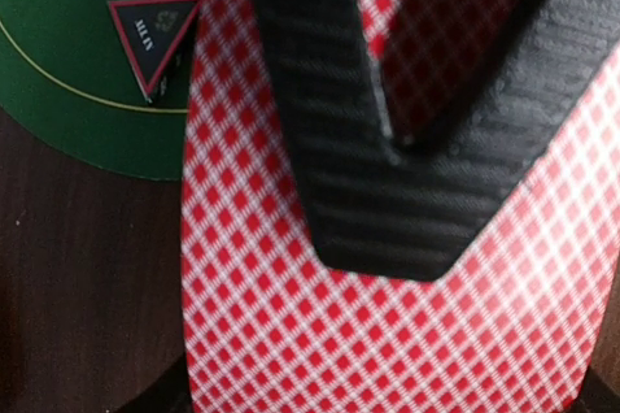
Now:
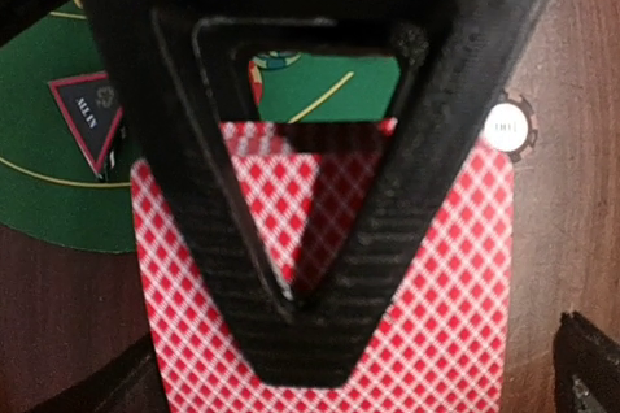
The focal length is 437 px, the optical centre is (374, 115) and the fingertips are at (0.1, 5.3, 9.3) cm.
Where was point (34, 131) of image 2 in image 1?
[87, 51]
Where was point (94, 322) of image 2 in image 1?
[120, 249]
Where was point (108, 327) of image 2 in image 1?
[135, 256]
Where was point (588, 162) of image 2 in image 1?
out of view
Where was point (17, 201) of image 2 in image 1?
[61, 120]
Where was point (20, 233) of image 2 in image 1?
[58, 151]
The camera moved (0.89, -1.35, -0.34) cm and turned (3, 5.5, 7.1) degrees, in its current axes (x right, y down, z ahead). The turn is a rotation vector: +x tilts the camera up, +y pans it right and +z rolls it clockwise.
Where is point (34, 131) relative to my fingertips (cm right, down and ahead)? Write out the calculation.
Match in image 1: (87, 51)
Lens distortion: too large to triangulate
Estimated depth: about 20.2 cm
Right of the camera: about -19.9 cm
Down from the camera: about 0.9 cm
From the fingertips = (right, down, depth) - fingertips = (-19.9, 0.9, 20.2) - (0.1, 5.3, 9.3) = (-20.0, -4.4, 10.9) cm
If I closed now, would that point be between the fingertips? no
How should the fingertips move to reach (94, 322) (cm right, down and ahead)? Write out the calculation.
Match in image 1: (120, 249)
Lens distortion: too large to triangulate
Estimated depth: about 19.4 cm
Right of the camera: about -15.9 cm
Down from the camera: about 11.7 cm
From the fingertips = (right, down, depth) - fingertips = (-15.9, 11.7, 19.4) - (0.1, 5.3, 9.3) = (-16.0, 6.4, 10.1) cm
If I closed now, would that point be between the fingertips? no
